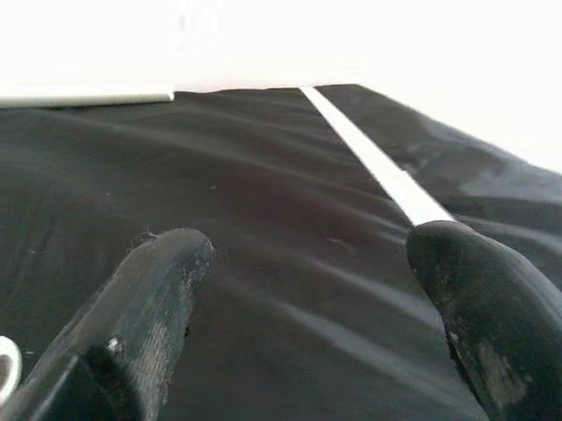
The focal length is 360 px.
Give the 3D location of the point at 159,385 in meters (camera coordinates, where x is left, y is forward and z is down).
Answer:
(0.023, 0.067, 0.034)

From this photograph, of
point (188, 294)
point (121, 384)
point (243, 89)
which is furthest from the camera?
point (243, 89)

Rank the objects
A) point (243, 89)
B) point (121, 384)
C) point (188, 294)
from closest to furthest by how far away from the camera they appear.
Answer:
point (121, 384)
point (188, 294)
point (243, 89)

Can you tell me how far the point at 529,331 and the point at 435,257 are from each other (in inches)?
1.15

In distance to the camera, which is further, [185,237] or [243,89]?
[243,89]

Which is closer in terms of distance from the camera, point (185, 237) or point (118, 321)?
point (118, 321)

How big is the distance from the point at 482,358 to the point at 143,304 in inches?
2.56

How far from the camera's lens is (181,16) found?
57.9 centimetres

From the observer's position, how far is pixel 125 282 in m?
0.066

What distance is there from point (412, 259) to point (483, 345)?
0.033 metres

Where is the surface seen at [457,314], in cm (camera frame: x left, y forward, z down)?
(-3.8, 7.6, 2.3)

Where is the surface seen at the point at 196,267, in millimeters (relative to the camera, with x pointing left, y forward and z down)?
(21, 85, 15)

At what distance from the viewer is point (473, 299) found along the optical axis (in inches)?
2.84

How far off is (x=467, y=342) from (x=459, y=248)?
20mm

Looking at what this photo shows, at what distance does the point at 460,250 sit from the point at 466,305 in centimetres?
1.2

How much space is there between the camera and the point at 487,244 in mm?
76

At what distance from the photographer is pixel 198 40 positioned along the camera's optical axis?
23.65 inches

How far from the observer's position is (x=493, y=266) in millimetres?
70

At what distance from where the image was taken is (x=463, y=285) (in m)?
0.076

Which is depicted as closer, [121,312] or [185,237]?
[121,312]

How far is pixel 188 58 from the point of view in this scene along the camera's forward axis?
0.608 metres

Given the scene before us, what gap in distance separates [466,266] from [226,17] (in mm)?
629

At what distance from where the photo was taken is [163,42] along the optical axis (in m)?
0.590
